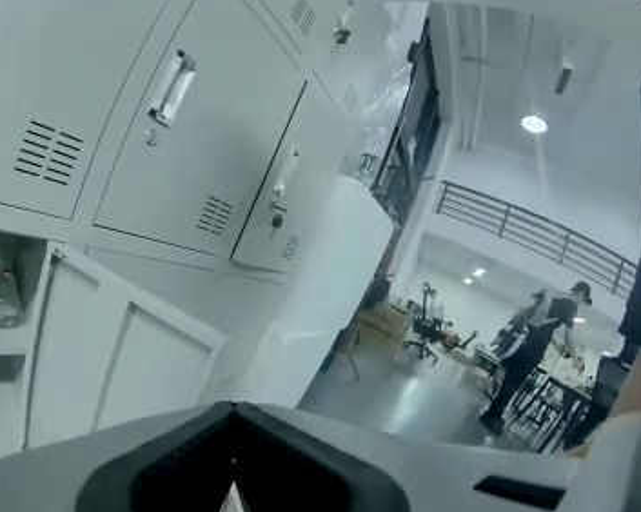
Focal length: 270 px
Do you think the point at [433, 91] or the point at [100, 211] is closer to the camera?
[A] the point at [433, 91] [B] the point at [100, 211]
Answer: [B] the point at [100, 211]
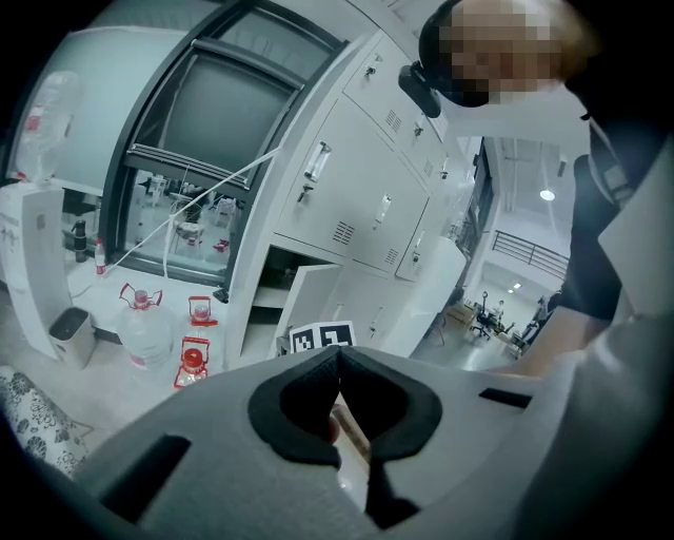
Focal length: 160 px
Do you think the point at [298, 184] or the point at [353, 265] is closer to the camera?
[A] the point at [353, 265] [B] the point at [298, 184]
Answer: [B] the point at [298, 184]
